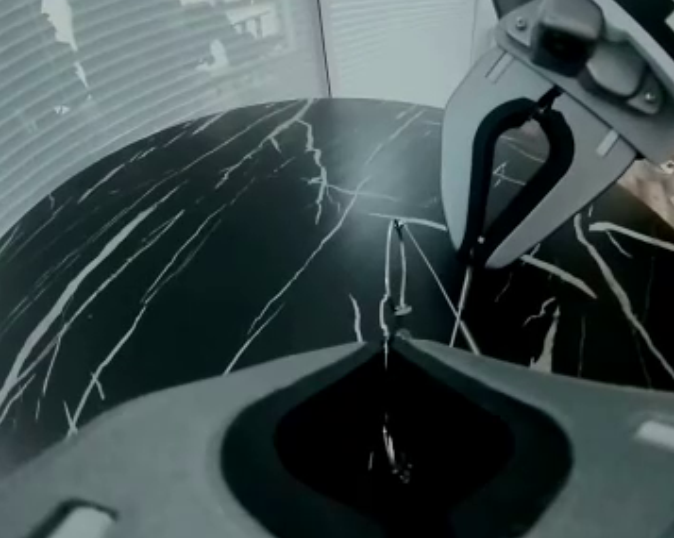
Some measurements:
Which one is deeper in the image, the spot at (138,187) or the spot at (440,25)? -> The spot at (440,25).
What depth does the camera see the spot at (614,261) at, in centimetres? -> 15.8 cm.
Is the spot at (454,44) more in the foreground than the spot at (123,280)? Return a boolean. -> False
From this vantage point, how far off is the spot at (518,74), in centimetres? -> 9.7 cm.
